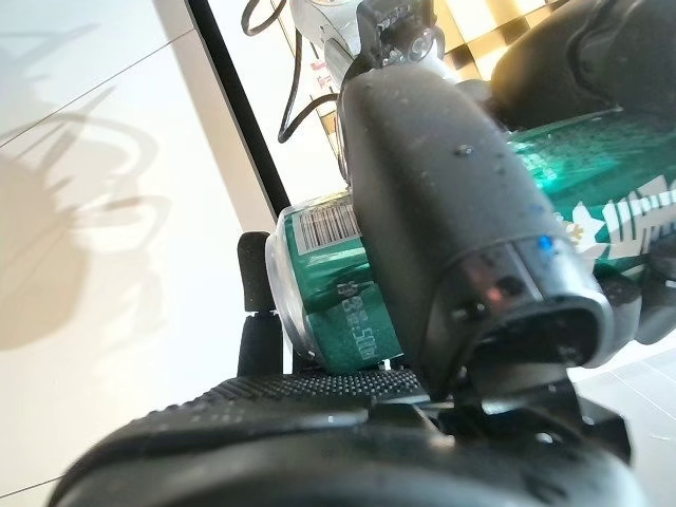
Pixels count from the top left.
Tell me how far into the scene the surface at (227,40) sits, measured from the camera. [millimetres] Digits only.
334
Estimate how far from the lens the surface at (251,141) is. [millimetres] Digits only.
344
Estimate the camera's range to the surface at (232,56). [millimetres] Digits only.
333
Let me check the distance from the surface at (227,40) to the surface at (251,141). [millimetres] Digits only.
103
